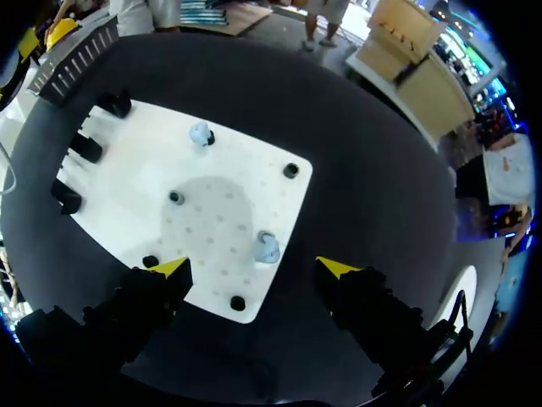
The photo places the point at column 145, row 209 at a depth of 5 inches.
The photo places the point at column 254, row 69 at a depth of 7 inches.
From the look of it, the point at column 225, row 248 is 5 inches from the camera.
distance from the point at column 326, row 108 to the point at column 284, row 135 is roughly 3 inches
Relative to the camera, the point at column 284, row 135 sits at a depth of 7 inches.
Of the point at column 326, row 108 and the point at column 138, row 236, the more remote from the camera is the point at column 326, row 108.
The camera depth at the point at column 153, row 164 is 6 inches.
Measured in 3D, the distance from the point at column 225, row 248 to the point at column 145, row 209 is 3 inches.
